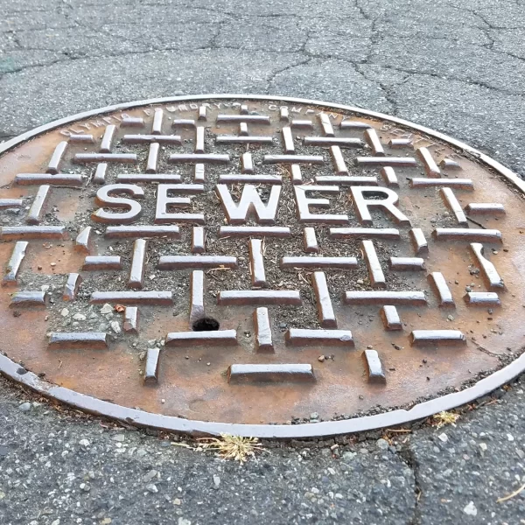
### depth from camera for the weed growing from pavement near column 233, row 446
approx. 29.1 inches

